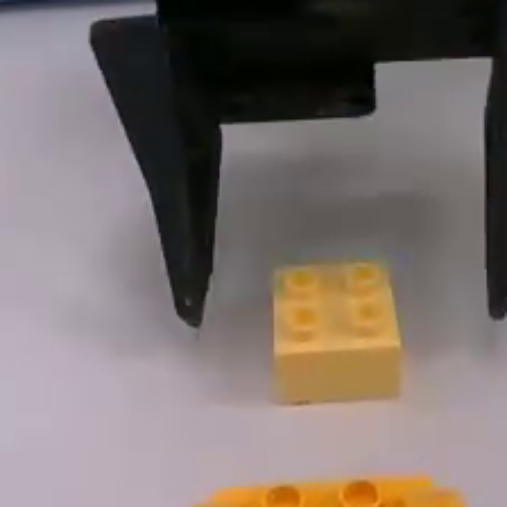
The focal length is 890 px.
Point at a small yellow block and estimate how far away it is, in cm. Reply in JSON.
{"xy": [338, 340], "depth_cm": 22.4}
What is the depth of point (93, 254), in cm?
28.6
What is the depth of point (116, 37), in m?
0.216
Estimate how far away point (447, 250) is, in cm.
28.1
